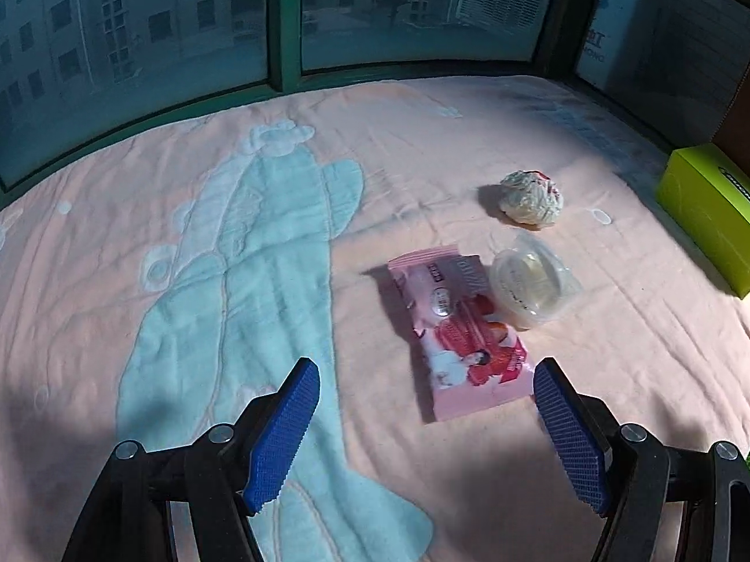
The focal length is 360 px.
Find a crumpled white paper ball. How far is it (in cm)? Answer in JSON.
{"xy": [532, 198], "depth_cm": 32.8}
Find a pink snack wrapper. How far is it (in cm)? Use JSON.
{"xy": [463, 335], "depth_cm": 24.7}
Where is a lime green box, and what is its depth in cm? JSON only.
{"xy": [726, 217], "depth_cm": 32.7}
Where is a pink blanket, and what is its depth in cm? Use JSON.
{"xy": [136, 283], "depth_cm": 24.4}
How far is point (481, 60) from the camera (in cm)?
68.2
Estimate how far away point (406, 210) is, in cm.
34.2
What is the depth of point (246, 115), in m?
0.434
